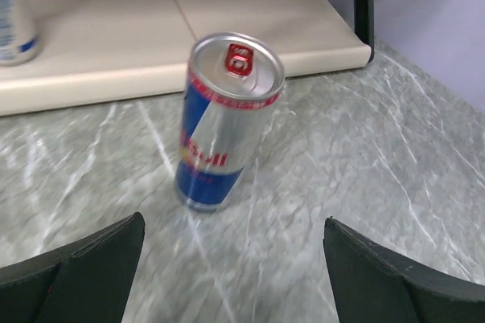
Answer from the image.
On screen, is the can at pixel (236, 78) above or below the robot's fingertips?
Above
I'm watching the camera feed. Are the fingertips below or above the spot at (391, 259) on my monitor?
Above
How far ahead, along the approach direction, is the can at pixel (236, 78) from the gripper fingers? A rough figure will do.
7 cm
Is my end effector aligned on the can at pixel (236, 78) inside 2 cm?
Nope
